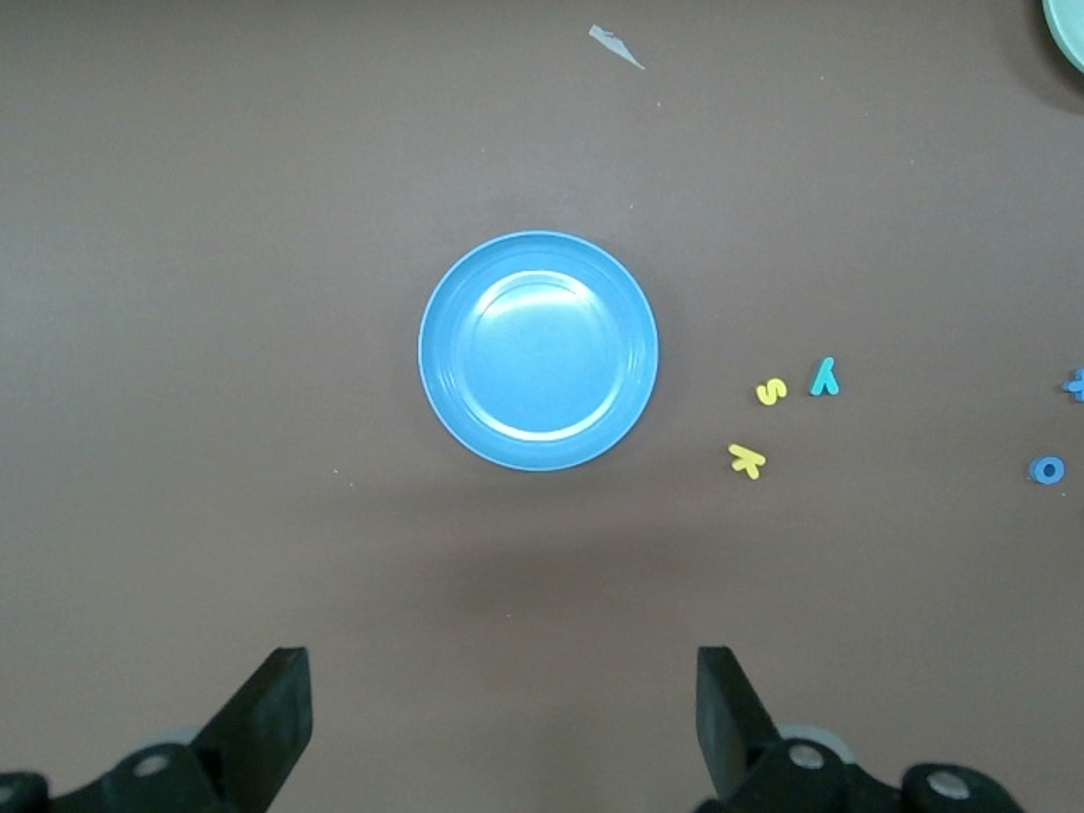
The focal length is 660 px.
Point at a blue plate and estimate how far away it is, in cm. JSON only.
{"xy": [539, 337], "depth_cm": 55.8}
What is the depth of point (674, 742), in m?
0.61
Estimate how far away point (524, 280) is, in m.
0.55
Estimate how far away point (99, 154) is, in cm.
54.8
